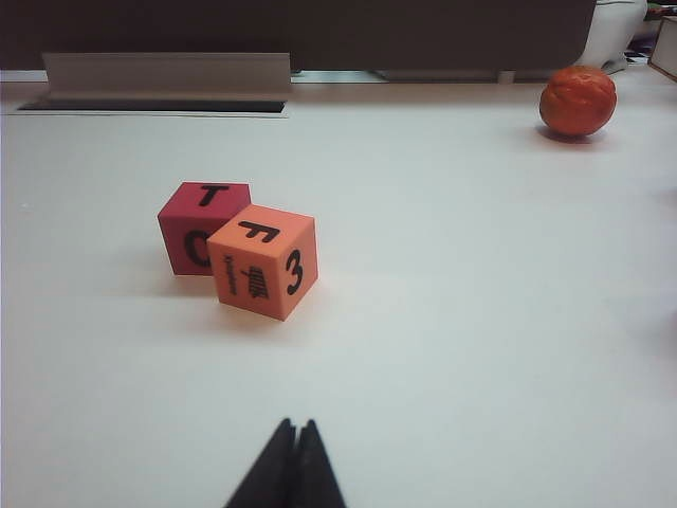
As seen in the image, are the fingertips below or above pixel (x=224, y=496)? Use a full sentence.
In the image, the fingertips are above pixel (x=224, y=496).
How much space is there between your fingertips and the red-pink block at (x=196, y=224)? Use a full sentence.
Right now, the red-pink block at (x=196, y=224) is 25.5 cm from the gripper tips.
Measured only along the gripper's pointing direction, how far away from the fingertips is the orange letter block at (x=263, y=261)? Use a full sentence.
Counting only the direction the gripper points, the orange letter block at (x=263, y=261) is ahead of the jaw tips by 18.0 cm.
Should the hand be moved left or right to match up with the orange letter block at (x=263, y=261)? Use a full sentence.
Horizontally, the orange letter block at (x=263, y=261) is offset from the gripper to the left.
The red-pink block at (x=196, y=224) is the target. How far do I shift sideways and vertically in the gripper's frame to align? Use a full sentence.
The gripper should go 9.7 cm to the left and 7.3 cm down.
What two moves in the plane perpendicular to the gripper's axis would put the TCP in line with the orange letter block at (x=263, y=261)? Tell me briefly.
Go 4.3 cm to the left and 7.4 cm down.
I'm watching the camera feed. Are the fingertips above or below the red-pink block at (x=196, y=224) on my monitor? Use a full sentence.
The fingertips appear below the red-pink block at (x=196, y=224) in the photo.
